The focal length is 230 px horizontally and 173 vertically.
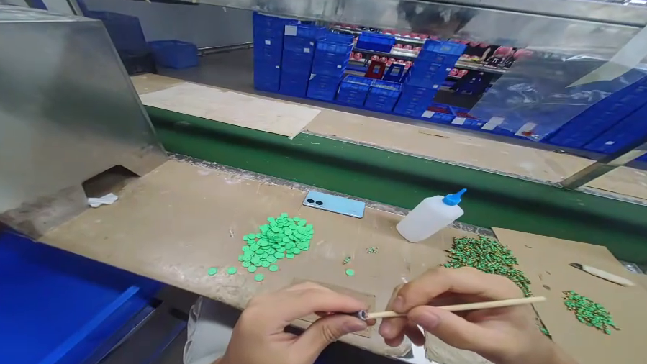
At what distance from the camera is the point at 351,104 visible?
11.337ft

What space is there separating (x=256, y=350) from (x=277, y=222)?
0.400 meters

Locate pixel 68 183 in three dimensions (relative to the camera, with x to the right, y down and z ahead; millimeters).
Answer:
(-540, 0, 421)

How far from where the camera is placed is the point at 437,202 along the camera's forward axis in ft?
1.576

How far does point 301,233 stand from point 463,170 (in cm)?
73.5

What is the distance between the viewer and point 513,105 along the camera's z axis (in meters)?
0.516

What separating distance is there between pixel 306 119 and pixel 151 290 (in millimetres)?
1039

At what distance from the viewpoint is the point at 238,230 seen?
49.5 cm

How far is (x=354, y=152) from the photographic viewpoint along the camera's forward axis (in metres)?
0.887

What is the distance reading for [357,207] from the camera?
615mm

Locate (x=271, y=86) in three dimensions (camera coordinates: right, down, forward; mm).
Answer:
(-718, -1698, 3245)

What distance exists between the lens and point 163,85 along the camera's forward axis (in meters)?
1.220

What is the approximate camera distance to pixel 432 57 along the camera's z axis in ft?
9.100

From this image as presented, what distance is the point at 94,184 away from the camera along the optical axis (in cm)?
54.1

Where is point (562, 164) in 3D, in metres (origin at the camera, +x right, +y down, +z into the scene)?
(1.042, -0.089, 1.141)

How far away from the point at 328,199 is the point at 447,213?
0.907 ft

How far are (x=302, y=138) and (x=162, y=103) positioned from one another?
67.8 cm
